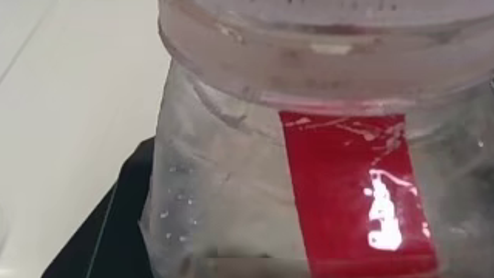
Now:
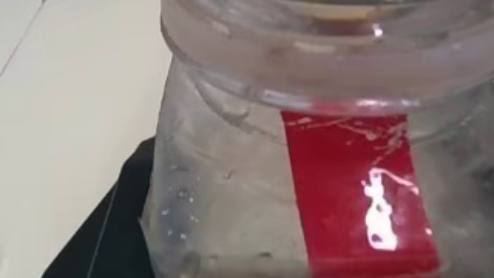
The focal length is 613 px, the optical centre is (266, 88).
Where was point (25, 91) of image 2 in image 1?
[41, 71]
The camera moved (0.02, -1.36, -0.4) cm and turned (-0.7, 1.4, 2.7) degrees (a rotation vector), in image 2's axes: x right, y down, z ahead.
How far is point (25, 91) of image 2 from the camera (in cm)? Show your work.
Match in image 1: (41, 71)
Lens distortion: small
With the camera's turn undone = (41, 71) rotated by (0.7, -1.4, -2.7) degrees = (23, 74)
Disparity in y = 74 − 91 = -17 px
Pixels from centre = 74 − 88 = -14 px
Depth = (focal length × move down − pixels from centre × move ahead) / disparity = (613 × (-1.36) − (-14) × (-0.4)) / (-17) = (-833.68 − 5.6) / (-17) = -839.28 / (-17) = 49.4 cm
